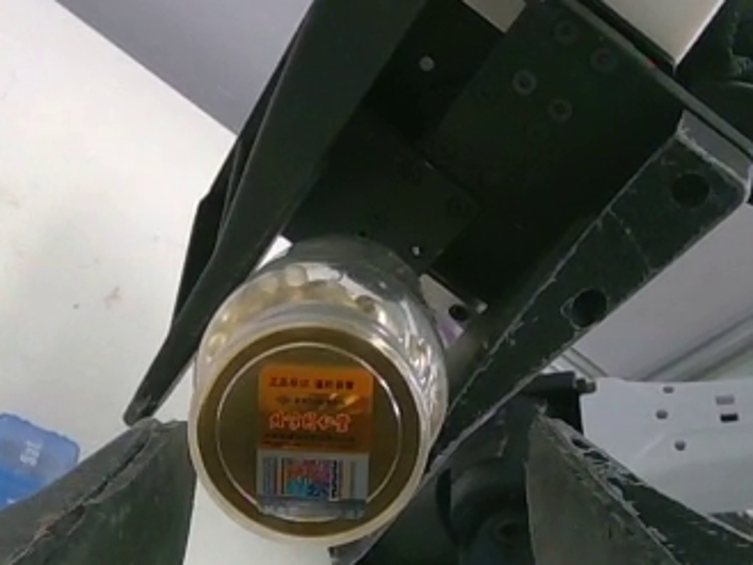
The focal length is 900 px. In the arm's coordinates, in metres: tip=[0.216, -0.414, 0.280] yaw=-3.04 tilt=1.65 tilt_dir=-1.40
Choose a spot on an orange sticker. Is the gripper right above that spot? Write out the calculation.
Orange sticker: at (316, 424)
Spot straight below the gripper: (356, 437)
Gap right in the picture ≈ -0.008 m
Gap up in the picture ≈ -0.002 m
Picture right, in the arm's axes = (cos(yaw), sin(yaw)) = (cos(-3.04), sin(-3.04)) = (-0.995, -0.101)
Picture up, in the arm's axes = (-sin(yaw), cos(yaw)) = (0.101, -0.995)
Move = gap right × picture right + gap up × picture up = -0.008 × (-0.995, -0.101) + (-0.002) × (0.101, -0.995) = (0.008, 0.003) m
New position = tip + move = (0.216, -0.414) + (0.008, 0.003) = (0.224, -0.411) m
Length of the move = √(0.008² + 0.003²) = 0.009 m
Lined up (within 0.02 m)? 0.009 < 0.02, so yes
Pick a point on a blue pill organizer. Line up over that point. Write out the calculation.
Blue pill organizer: at (1, 470)
Spot straight below the gripper: (356, 437)
Gap right in the picture ≈ -0.005 m
Gap up in the picture ≈ 0.124 m (measured in the arm's xy plane; from this camera angle, the point appears below the landing spot)
Picture right, in the arm's axes = (cos(yaw), sin(yaw)) = (cos(-3.04), sin(-3.04)) = (-0.995, -0.101)
Picture up, in the arm's axes = (-sin(yaw), cos(yaw)) = (0.101, -0.995)
Move = gap right × picture right + gap up × picture up = -0.005 × (-0.995, -0.101) + 0.124 × (0.101, -0.995) = (0.017, -0.123) m
New position = tip + move = (0.216, -0.414) + (0.017, -0.123) = (0.233, -0.537) m
Length of the move = √(0.017² + (-0.123)²) = 0.124 m
Lined up before moving (within 0.02 m)? 0.124 ≥ 0.02, so no
